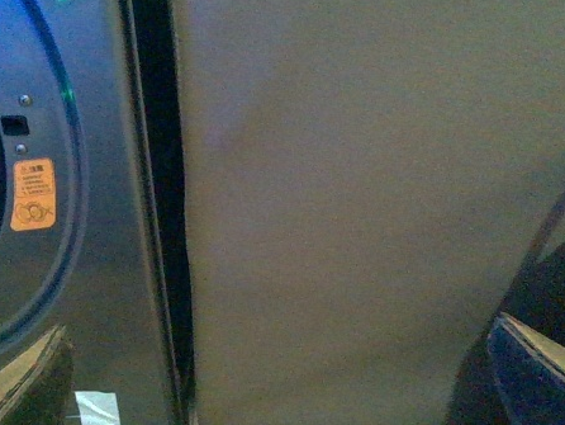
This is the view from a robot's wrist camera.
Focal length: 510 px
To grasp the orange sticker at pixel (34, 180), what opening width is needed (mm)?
34 mm.
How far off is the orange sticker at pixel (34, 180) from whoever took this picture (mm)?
397 mm.
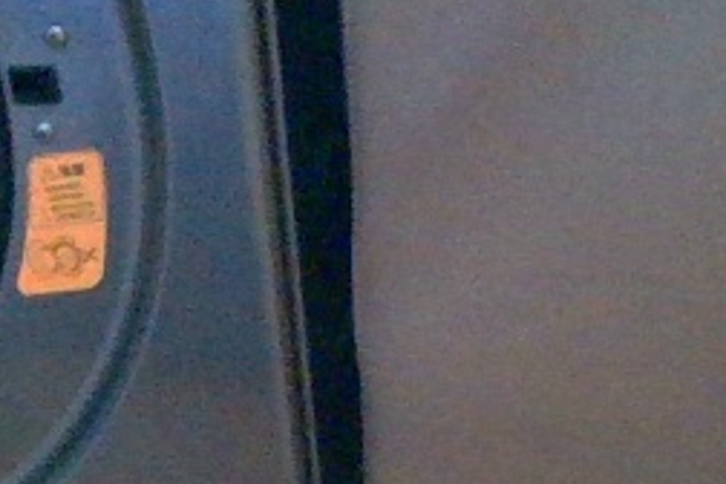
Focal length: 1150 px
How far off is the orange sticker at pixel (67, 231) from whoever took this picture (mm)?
402 mm.
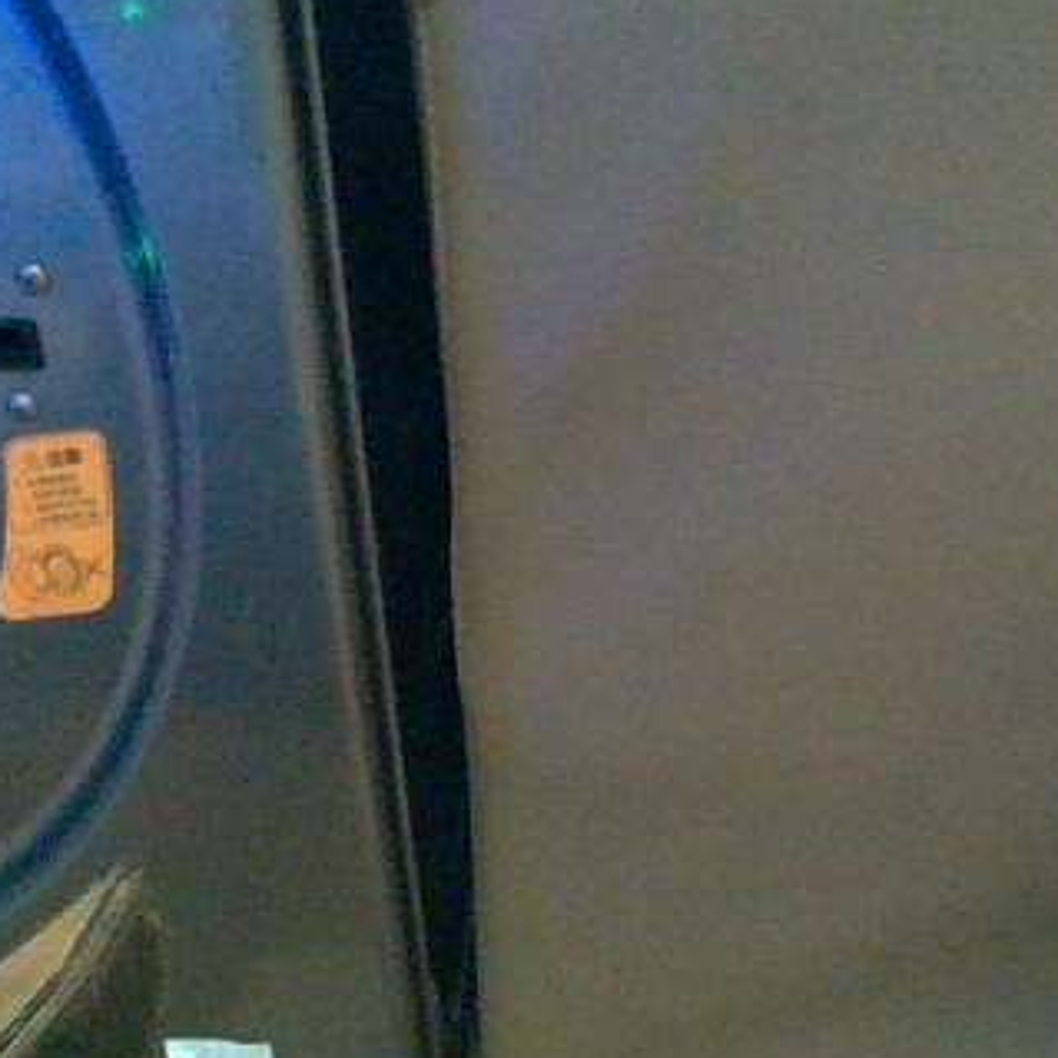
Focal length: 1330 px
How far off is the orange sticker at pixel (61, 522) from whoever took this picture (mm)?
403 mm.
